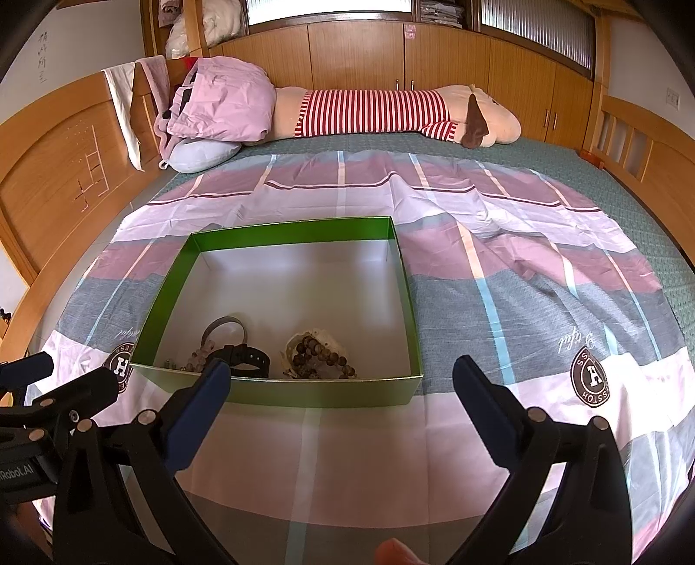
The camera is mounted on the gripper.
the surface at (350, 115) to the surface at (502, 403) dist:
93.7 cm.
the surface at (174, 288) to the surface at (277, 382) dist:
20.3 cm.
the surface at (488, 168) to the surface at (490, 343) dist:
54.3 cm.
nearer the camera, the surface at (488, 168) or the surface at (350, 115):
The surface at (488, 168).
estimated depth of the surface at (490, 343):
27.0 cm.
